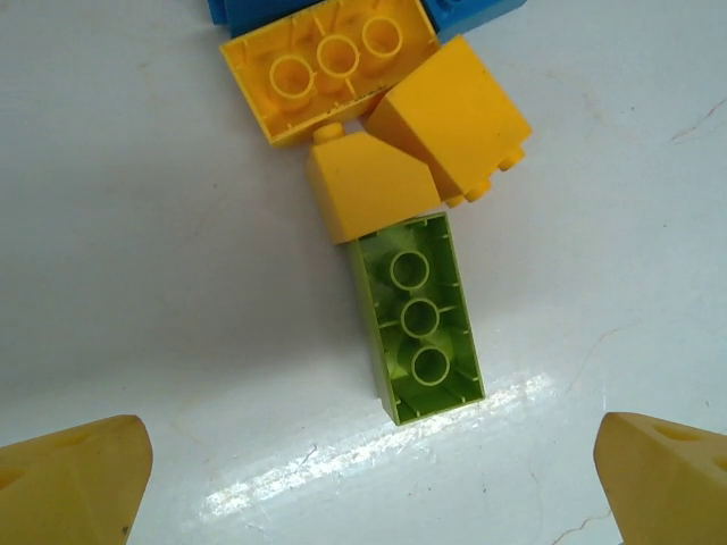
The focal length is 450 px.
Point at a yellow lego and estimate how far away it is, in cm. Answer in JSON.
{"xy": [314, 68], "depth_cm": 13.7}
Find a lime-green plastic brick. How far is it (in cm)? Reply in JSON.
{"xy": [404, 261], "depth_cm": 15.4}
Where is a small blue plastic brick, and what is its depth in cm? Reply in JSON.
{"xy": [452, 17], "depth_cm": 14.9}
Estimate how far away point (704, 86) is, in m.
0.19
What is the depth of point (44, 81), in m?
0.14
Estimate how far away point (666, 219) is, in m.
0.19
